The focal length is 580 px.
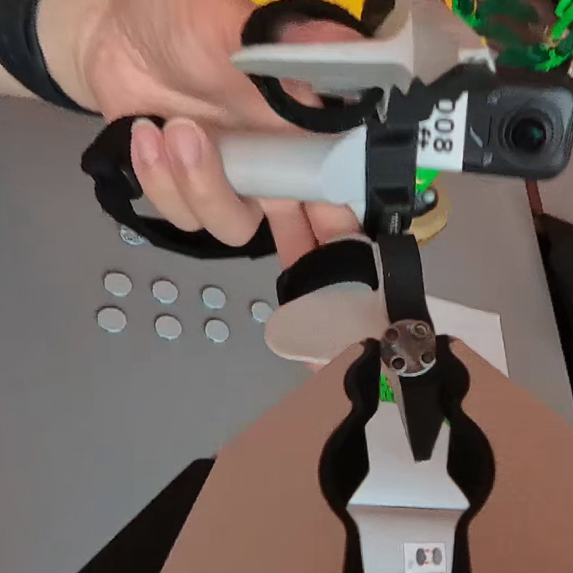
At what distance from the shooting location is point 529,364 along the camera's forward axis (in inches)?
20.04

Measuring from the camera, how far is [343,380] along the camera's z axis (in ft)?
0.374

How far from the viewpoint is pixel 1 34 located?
27.7 centimetres

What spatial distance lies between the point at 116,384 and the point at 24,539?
0.321ft

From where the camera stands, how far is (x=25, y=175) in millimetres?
434

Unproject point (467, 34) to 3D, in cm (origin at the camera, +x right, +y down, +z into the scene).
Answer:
(5.4, -7.1, 17.4)

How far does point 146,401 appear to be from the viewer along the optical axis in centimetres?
37.1

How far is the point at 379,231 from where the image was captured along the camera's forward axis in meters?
0.245

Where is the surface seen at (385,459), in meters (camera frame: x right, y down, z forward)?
(0.072, 0.126, 0.395)

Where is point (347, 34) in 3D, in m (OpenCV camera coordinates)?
(0.023, -0.075, 0.197)

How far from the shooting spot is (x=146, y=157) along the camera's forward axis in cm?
24.0

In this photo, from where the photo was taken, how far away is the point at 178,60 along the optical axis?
9.36 inches

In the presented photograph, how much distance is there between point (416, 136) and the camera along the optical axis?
0.224m
